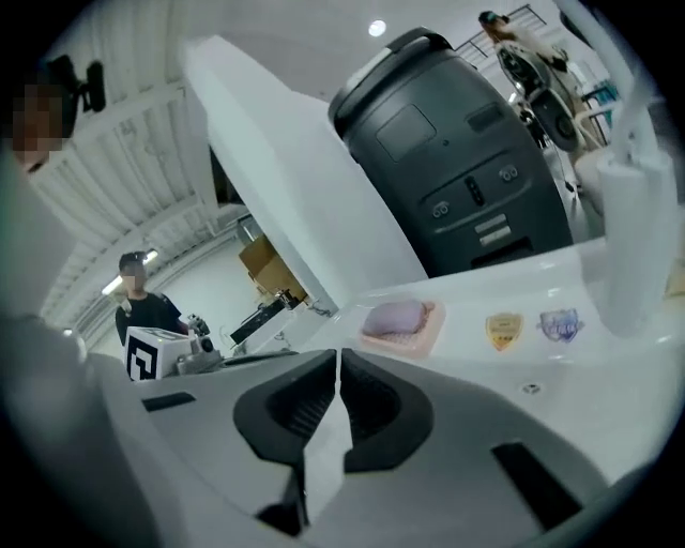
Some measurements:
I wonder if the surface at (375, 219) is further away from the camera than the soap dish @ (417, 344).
Yes
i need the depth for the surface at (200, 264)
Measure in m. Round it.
2.55 m
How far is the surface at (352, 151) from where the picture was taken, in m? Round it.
0.50 m
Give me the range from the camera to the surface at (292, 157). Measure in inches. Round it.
13 in
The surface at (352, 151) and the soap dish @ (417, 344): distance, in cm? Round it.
62 cm
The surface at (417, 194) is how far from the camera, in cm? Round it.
45 cm
